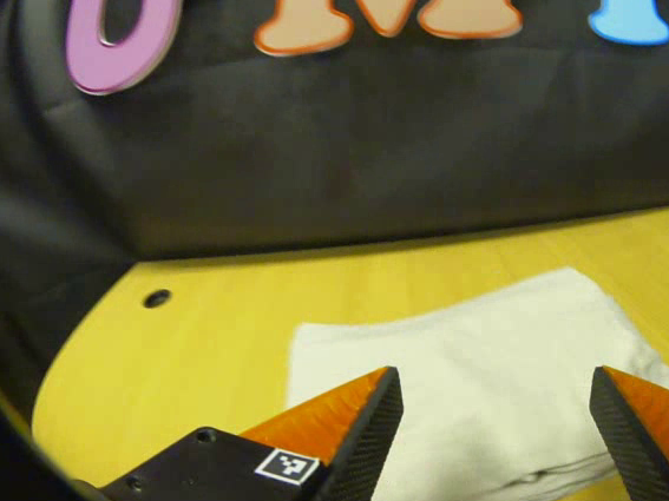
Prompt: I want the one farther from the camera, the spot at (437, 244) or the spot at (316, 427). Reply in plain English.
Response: My answer is the spot at (437, 244).

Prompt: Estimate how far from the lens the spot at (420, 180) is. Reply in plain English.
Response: Roughly 473 millimeters.

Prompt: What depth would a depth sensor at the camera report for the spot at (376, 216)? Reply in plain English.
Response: It's 513 millimeters away.

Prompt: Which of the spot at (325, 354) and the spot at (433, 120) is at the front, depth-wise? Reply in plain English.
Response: The spot at (325, 354) is in front.

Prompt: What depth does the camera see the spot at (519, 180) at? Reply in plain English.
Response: Roughly 457 millimeters from the viewpoint.

